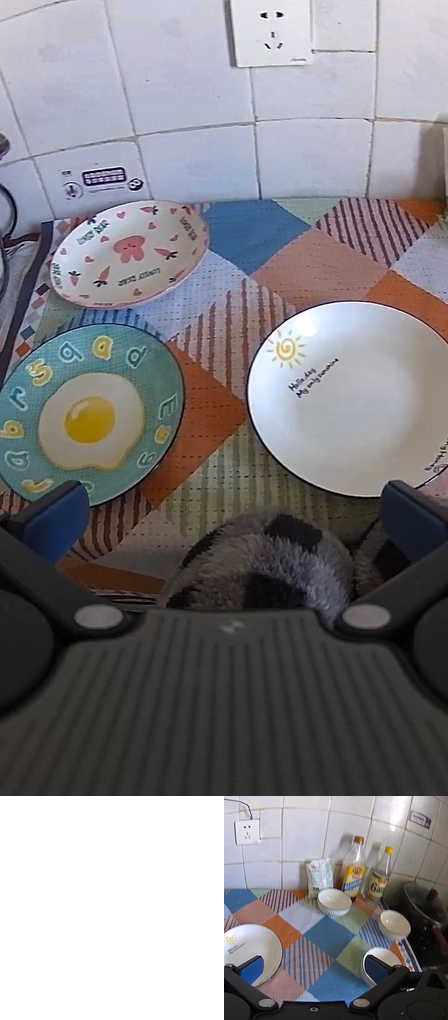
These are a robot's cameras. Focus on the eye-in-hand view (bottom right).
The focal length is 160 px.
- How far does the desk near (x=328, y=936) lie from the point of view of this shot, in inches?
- Depth: 19.4 in.
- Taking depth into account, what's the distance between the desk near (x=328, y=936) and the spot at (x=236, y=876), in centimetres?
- Close to 44.0 cm.
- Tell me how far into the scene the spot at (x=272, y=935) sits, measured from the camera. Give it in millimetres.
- I'd estimate 412 mm.
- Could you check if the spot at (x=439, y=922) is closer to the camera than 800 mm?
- yes
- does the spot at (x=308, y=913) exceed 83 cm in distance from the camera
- no
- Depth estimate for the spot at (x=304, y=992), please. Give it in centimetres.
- Looks like 33.8 cm.
